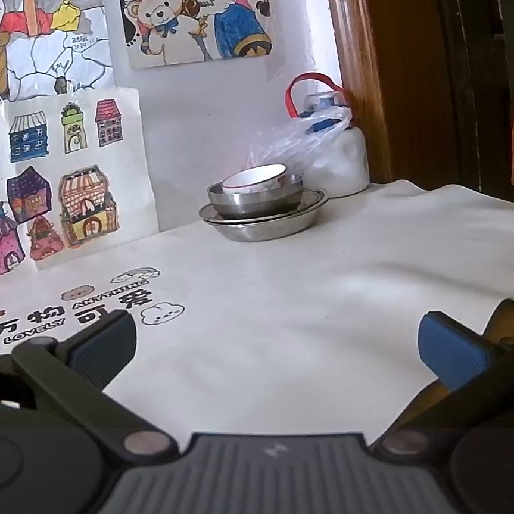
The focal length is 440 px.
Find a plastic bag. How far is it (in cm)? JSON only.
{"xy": [293, 145], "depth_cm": 60.0}
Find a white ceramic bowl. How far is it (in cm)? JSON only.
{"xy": [267, 177], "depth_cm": 58.6}
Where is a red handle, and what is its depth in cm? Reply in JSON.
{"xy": [313, 74], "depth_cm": 69.4}
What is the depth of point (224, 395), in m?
0.254
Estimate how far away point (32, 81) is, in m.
0.506
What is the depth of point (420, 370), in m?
0.245
